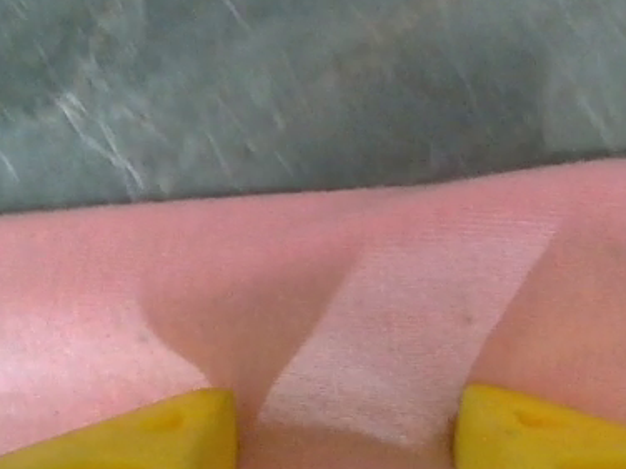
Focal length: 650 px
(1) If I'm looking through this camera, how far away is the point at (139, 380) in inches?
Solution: About 3.9 inches
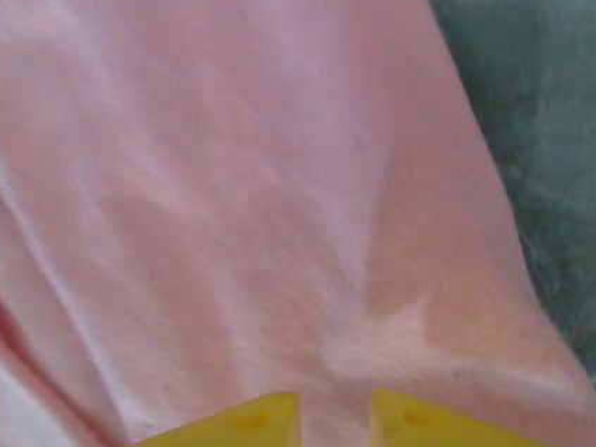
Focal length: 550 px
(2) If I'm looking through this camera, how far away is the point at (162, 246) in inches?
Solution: About 4.1 inches
